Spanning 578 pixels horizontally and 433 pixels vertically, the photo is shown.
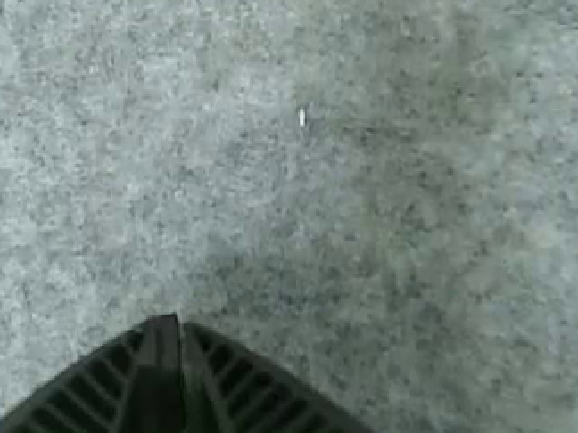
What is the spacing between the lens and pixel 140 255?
164 mm

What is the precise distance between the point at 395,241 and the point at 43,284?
0.072 metres

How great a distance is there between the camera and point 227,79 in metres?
0.175

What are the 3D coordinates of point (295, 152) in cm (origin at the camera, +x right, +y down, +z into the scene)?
(0.1, -1.4, 17.1)

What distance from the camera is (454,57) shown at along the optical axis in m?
0.177

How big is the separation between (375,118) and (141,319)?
0.065m

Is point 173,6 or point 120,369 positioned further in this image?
point 173,6

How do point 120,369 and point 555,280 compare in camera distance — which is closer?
point 120,369

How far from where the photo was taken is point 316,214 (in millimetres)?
167

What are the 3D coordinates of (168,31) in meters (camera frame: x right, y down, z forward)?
(-0.027, -0.042, 0.178)

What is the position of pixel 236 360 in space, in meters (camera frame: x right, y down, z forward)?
(-0.008, 0.021, 0.116)

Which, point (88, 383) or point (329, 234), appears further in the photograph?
point (329, 234)

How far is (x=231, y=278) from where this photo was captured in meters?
0.163

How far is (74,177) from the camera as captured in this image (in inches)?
6.64

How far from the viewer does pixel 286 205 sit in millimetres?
167

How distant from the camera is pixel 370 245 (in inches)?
6.50

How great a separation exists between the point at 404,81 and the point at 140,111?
57mm

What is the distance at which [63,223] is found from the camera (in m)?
0.166

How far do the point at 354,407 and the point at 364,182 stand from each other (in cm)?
4.5

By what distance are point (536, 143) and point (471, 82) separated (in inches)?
0.73

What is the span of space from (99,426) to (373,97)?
0.322ft
